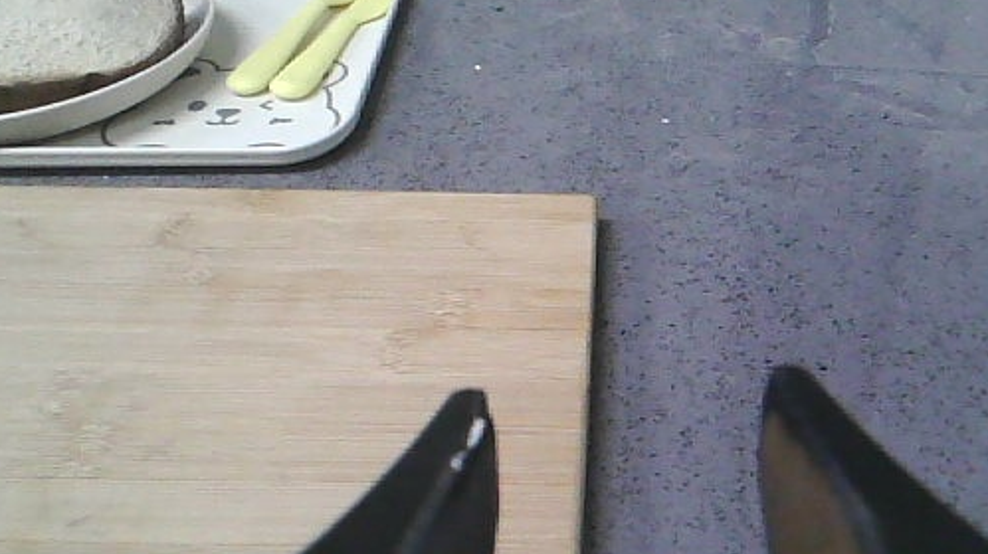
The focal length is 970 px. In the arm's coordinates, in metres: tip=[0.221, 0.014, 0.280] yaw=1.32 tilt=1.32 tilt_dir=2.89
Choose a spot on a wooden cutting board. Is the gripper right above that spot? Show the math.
Wooden cutting board: pixel (286, 369)
Going straight down, the gripper lands: below the picture
Gap right in the picture: about -0.124 m
Gap up in the picture: about 0.169 m
Picture right, in the arm's axes = (cos(yaw), sin(yaw)) = (cos(1.32), sin(1.32)) = (0.248, 0.969)
Picture up, in the arm's axes = (-sin(yaw), cos(yaw)) = (-0.969, 0.248)
Move = gap right * picture right + gap up * picture up = -0.124 * (0.248, 0.969) + 0.169 * (-0.969, 0.248) = (-0.195, -0.078) m
New position = tip + move = (0.221, 0.014) + (-0.195, -0.078) = (0.026, -0.064) m
Distance to move = sqrt((-0.195)^2 + (-0.078)^2) = 0.210 m
Lined up (within 0.02 m)? 0.210 >= 0.02, so no
